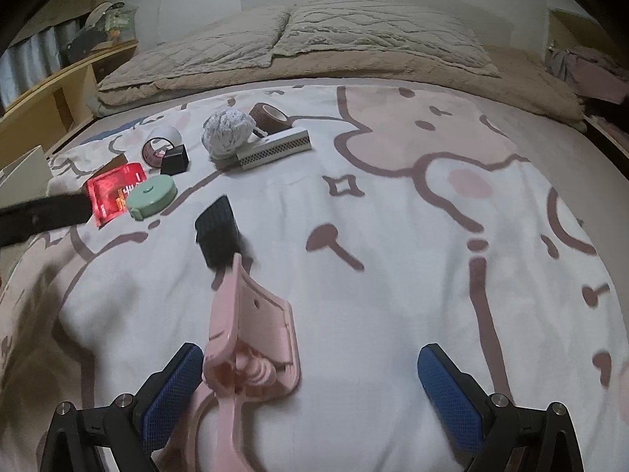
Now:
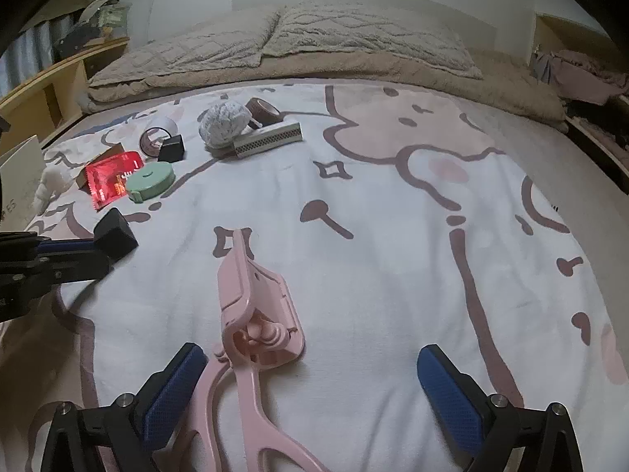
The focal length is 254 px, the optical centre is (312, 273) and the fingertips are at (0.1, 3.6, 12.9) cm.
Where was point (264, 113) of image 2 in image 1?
[270, 120]
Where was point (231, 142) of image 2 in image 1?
[235, 153]
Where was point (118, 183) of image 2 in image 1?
[120, 198]
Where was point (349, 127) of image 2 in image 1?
[362, 133]
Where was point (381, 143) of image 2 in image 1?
[396, 152]
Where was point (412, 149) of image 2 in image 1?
[430, 158]
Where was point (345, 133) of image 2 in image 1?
[358, 141]
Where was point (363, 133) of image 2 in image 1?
[377, 140]
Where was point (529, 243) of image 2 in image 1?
[554, 269]
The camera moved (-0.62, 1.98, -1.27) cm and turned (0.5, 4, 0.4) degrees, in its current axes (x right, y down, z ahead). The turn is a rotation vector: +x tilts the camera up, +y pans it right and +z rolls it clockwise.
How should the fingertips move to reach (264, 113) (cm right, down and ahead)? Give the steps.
In image 1: (270, 120)
Lens distortion: too large to triangulate
Estimated depth ≈ 21.3 cm
Right of the camera ≈ -4.8 cm
Down from the camera ≈ -15.9 cm
Offset = (right, down, depth) − fingertips = (-4.8, -15.9, 21.3) − (0.1, 3.6, 12.9) = (-4.9, -19.5, 8.4) cm
Would closing now pinch that exact spot? no
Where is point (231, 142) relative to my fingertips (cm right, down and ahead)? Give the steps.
In image 1: (235, 153)
Lens distortion: too large to triangulate
Estimated depth ≈ 20.7 cm
Right of the camera ≈ -7.6 cm
Down from the camera ≈ -12.3 cm
Offset = (right, down, depth) − fingertips = (-7.6, -12.3, 20.7) − (0.1, 3.6, 12.9) = (-7.7, -15.9, 7.8) cm
Would closing now pinch that exact spot? no
